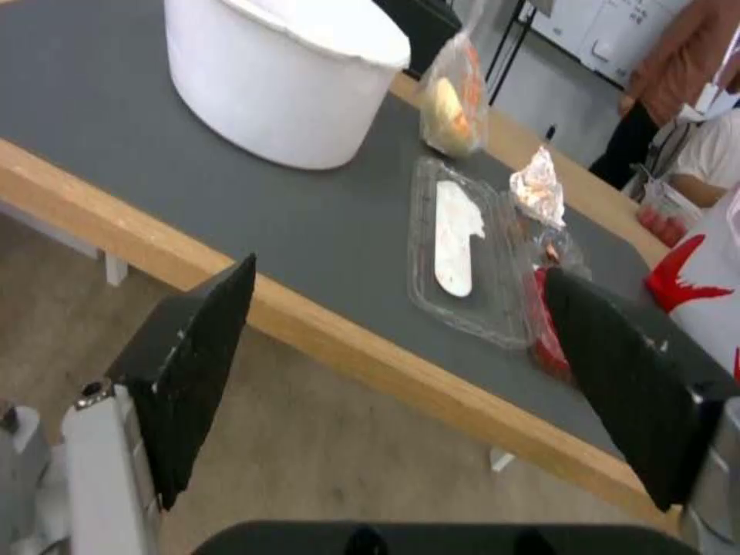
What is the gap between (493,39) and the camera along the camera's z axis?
266.2 cm

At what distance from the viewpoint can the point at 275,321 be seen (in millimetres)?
238

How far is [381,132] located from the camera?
0.47 metres

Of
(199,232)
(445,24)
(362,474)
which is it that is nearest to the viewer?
(199,232)

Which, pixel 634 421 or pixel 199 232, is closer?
pixel 634 421

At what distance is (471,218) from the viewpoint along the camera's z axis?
401 mm

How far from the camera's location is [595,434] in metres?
0.29

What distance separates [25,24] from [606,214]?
809mm

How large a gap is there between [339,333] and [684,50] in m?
2.54

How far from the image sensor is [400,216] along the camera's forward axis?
366 mm

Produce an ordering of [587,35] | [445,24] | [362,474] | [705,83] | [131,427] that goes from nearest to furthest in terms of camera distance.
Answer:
1. [131,427]
2. [445,24]
3. [362,474]
4. [705,83]
5. [587,35]

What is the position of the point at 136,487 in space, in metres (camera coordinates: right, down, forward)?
(-0.039, 0.026, 0.062)

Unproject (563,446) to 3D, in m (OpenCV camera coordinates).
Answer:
(0.140, 0.091, 0.267)

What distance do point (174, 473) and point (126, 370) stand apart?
20mm

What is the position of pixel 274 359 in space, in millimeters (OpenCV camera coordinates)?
(-279, 178, 1100)

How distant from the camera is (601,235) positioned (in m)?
0.59

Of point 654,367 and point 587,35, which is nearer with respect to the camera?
point 654,367

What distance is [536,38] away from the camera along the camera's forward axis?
106.00 inches

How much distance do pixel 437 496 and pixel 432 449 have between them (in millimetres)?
115

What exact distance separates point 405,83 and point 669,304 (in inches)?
18.22

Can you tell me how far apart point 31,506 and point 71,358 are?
1054 millimetres

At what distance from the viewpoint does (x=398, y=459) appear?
1.06 m

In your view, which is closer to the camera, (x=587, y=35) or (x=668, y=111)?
(x=668, y=111)
